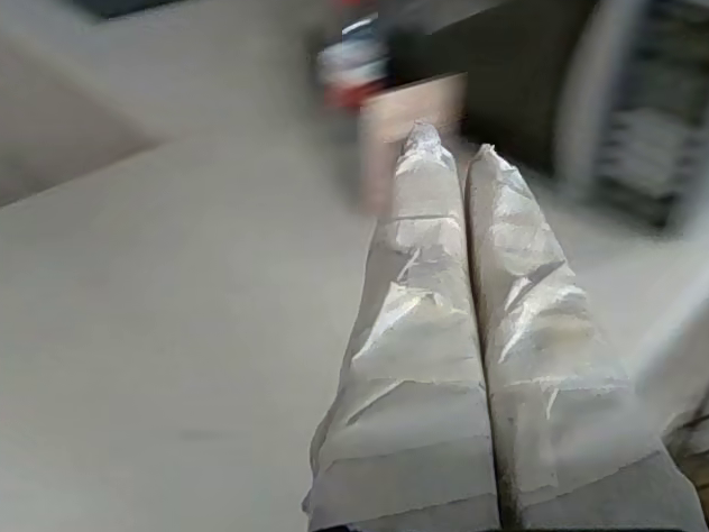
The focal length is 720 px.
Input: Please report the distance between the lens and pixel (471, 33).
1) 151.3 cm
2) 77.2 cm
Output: 2) 77.2 cm
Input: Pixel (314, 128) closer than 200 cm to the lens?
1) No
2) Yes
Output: 2) Yes
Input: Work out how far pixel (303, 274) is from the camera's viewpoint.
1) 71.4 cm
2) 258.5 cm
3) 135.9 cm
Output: 1) 71.4 cm
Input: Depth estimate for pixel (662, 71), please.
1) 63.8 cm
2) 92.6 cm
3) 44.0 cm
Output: 1) 63.8 cm
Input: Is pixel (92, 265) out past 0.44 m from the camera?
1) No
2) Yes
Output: 2) Yes
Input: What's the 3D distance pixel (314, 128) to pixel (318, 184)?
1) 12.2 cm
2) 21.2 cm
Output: 1) 12.2 cm
